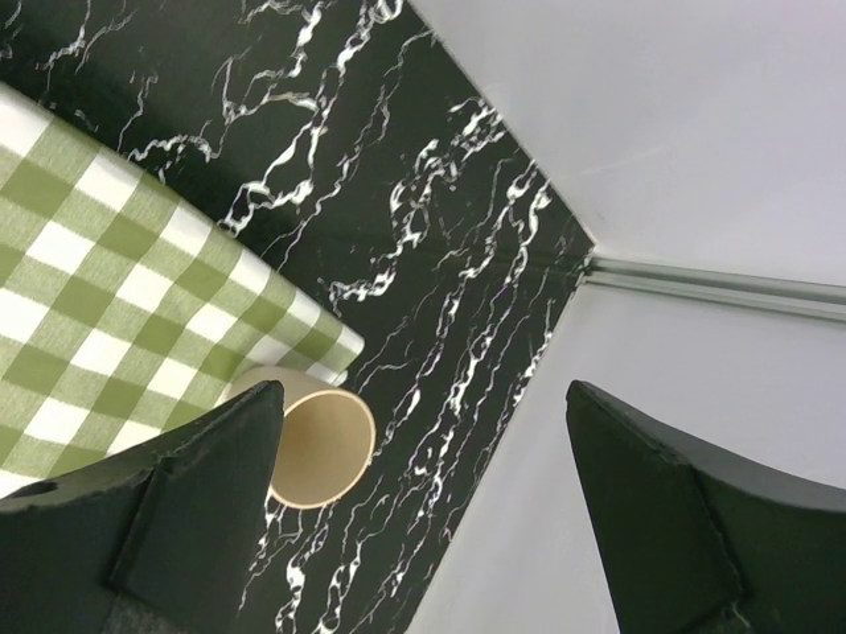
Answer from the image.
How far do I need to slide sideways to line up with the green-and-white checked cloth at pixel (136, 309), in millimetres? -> left 185mm
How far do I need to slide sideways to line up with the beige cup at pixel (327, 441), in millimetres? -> left 69mm
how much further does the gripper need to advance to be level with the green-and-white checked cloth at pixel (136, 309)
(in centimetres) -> 13.8cm
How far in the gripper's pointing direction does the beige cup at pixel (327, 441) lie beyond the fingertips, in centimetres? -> 9.1cm
